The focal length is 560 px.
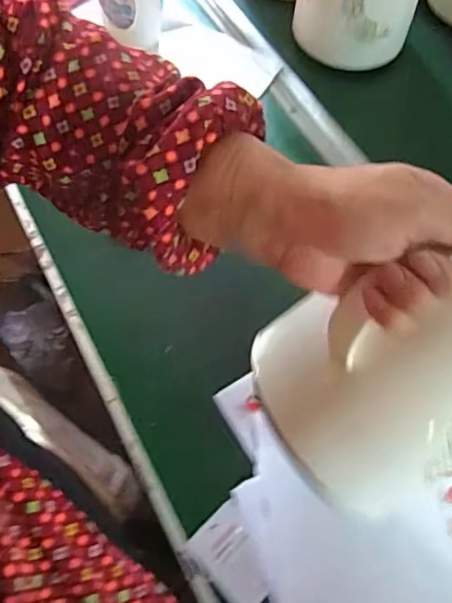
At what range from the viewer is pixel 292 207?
11.03 inches

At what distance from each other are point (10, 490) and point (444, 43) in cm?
74.6

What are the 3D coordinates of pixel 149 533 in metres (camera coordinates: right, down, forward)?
(-0.071, 0.212, 0.550)

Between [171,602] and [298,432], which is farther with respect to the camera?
[171,602]

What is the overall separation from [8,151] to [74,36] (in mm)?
75

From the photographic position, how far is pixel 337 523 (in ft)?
1.597

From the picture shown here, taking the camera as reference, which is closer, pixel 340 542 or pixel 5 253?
pixel 340 542

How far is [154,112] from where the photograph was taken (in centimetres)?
28.3

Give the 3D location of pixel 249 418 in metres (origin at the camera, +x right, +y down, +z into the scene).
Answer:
(0.021, 0.102, 0.521)

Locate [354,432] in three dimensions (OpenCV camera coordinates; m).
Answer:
(0.080, 0.079, 0.359)

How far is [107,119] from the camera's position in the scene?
296 mm

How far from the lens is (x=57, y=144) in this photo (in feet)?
1.004

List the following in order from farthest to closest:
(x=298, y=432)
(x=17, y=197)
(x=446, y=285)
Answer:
(x=17, y=197) > (x=298, y=432) > (x=446, y=285)

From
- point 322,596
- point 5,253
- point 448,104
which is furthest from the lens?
point 5,253

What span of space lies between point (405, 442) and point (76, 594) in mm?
231

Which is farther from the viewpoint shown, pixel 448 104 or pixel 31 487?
pixel 448 104

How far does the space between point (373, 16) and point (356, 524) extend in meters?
0.535

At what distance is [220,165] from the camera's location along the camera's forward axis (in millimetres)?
294

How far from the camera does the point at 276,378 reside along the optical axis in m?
0.391

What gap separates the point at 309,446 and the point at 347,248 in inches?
5.85

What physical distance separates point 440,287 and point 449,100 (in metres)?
0.564

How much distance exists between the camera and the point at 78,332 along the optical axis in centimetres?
55.3

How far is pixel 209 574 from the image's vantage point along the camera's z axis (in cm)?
47.5
